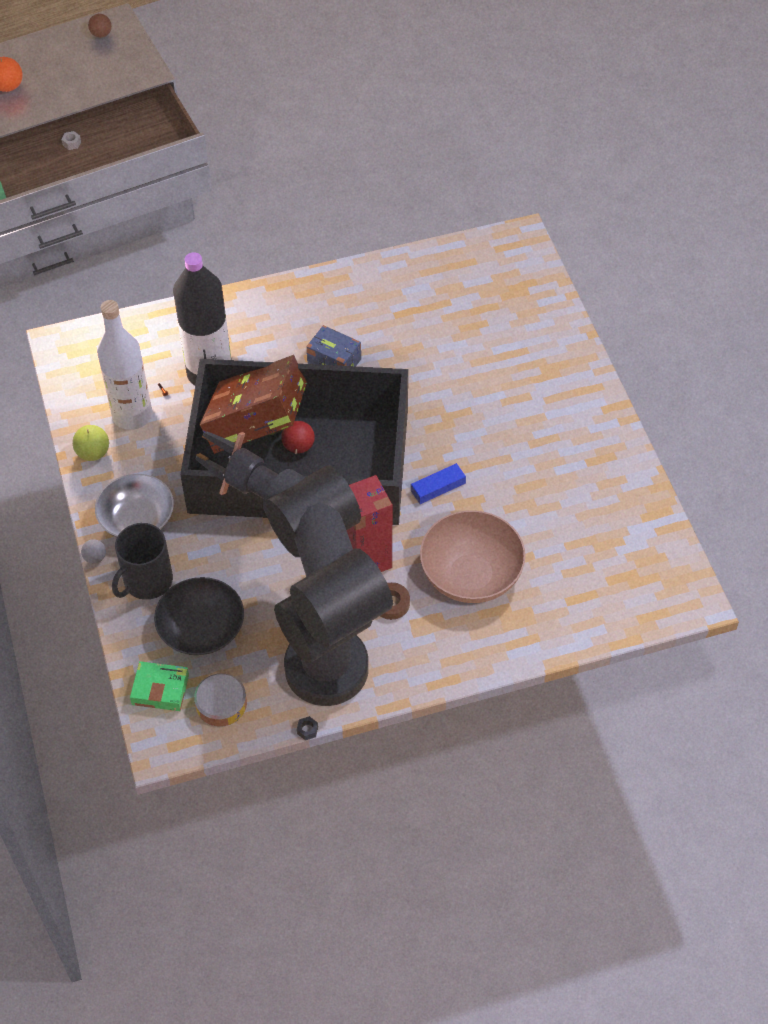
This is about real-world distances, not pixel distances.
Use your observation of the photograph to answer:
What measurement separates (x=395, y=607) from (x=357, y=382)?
447 mm

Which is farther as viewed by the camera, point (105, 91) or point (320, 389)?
point (105, 91)

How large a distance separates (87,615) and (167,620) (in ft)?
3.008

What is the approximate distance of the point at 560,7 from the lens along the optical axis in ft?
16.010

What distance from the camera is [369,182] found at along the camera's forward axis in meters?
4.485

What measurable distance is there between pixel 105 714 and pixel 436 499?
39.69 inches

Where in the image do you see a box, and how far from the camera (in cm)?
(255, 402), 288.1 cm

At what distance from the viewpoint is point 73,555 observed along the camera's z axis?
12.546 feet

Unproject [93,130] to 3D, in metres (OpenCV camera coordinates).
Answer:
(-0.702, -0.922, 4.056)

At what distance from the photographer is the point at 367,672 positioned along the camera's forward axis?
2800 mm

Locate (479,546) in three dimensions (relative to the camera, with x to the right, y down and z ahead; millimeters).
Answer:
(168, 61, 2953)

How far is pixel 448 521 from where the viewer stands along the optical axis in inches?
115.50

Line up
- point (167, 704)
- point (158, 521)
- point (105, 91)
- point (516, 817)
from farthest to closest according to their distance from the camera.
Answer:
point (105, 91) > point (516, 817) > point (158, 521) > point (167, 704)

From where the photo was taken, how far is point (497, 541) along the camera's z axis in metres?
2.942

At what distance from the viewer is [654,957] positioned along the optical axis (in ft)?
10.790

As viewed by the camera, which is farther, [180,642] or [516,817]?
[516,817]

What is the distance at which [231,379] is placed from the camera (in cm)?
305.8

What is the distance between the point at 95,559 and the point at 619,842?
1.252 m
